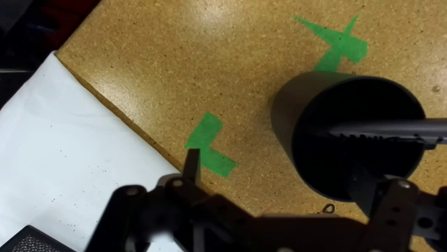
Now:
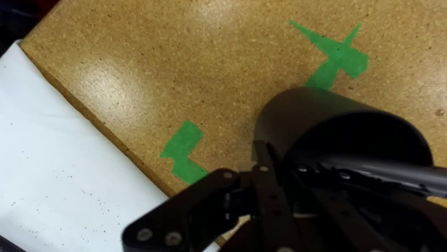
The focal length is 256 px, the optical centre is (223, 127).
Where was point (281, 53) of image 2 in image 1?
[289, 45]
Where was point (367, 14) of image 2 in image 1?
[363, 6]
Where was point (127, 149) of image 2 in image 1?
[154, 143]
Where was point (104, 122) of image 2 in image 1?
[132, 119]
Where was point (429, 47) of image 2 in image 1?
[421, 30]
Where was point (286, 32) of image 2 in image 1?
[292, 26]
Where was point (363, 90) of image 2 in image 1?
[364, 74]
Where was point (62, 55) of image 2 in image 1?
[94, 61]
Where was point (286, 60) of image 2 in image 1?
[294, 51]
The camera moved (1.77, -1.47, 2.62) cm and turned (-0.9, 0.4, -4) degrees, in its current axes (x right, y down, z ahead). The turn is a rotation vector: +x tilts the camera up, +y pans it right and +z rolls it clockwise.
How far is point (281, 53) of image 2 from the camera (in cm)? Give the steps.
Match in image 1: (289, 45)
Lens distortion: small
Corrected for the turn = (289, 45) rotated by (0.9, -0.4, 4) degrees = (293, 45)
Disparity in x = 293 - 281 = 12 px
Pixels from centre = 293 - 223 = 70 px
Depth = (focal length × move right - pixels from centre × move ahead) / disparity = (256 × 1.77 - 70 × 2.62) / 12 = (453.12 - 183.4) / 12 = 269.72 / 12 = 22.5 cm
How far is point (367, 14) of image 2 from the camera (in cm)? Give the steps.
Match in image 1: (363, 6)
Lens distortion: small
Corrected for the turn = (363, 6) rotated by (0.9, -0.4, 4) degrees = (370, 12)
Disparity in x = 370 - 367 = 3 px, too small to triangulate
Depth by eye ≈ 22.0 cm
